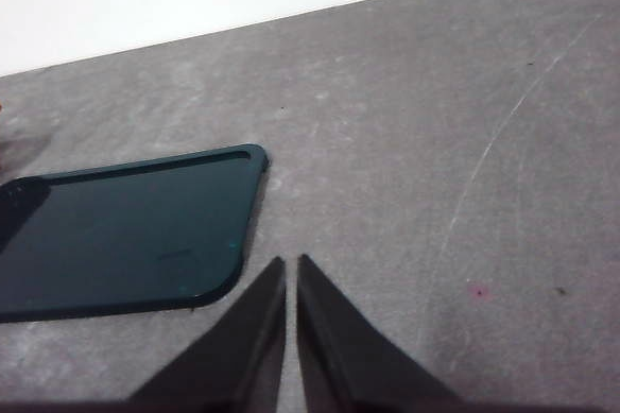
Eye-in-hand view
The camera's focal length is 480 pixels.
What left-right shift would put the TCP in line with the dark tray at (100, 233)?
142 mm left, approximately.
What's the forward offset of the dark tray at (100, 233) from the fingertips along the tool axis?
212 mm forward.
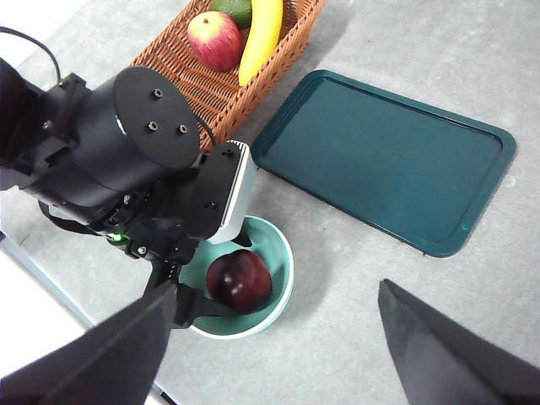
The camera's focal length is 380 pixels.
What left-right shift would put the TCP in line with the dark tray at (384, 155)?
123 mm right, approximately.
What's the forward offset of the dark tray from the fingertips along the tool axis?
320 mm forward.
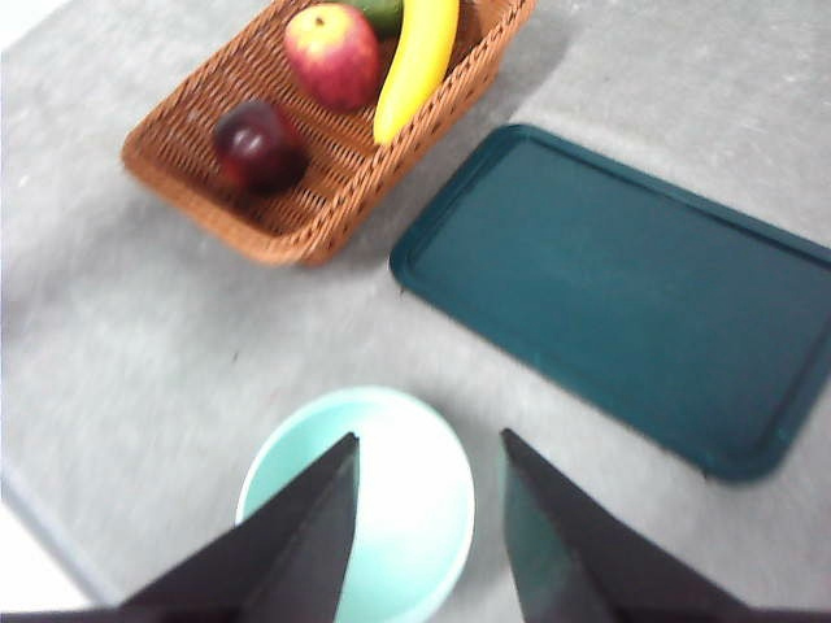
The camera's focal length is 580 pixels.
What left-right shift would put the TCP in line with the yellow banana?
5 mm left, approximately.
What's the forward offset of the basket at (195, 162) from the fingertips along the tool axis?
370 mm forward.
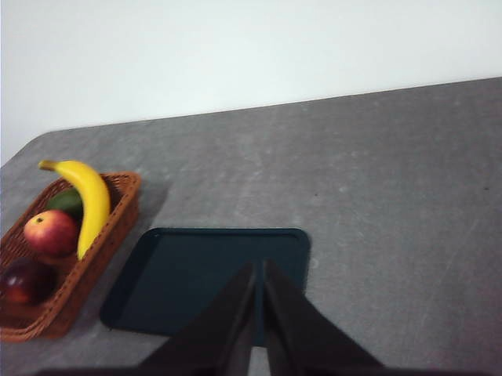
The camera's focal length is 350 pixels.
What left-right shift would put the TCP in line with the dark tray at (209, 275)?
65 mm left, approximately.
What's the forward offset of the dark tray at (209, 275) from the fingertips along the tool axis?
296 mm forward.
